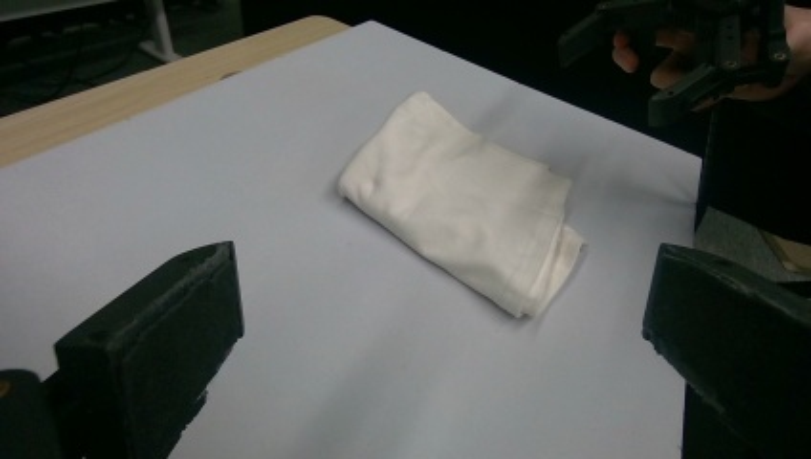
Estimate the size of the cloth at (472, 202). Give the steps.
Real span ≈ 19.2 cm
Edges: (374, 138), (570, 267)
Apparent span = √((570 − 374)² + (267 − 138)²) = 235 px
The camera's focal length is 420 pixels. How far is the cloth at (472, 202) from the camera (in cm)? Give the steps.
Distance = focal length × real span / apparent span = 420 × 19.2 / 235 = 34.3 cm
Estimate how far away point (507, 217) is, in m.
0.338
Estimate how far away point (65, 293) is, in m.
0.254
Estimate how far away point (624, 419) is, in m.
0.263
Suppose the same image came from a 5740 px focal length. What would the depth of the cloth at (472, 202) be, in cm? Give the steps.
Distance = focal length × real span / apparent span = 5740 × 19.2 / 235 = 469.0 cm
